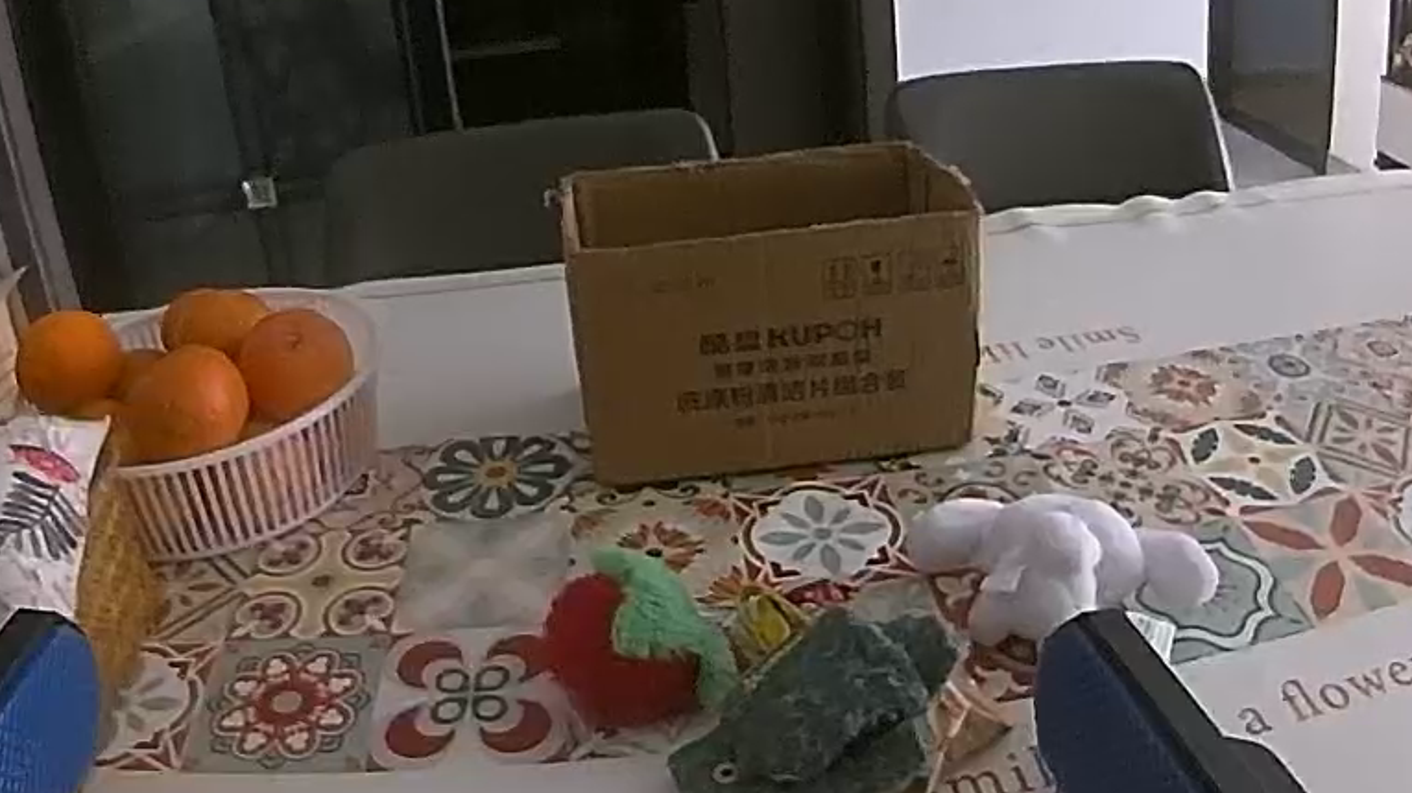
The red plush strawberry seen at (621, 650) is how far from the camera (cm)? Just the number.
45.5
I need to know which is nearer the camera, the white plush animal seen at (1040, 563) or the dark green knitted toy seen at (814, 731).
dark green knitted toy
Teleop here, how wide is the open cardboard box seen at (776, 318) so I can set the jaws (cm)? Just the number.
23.1
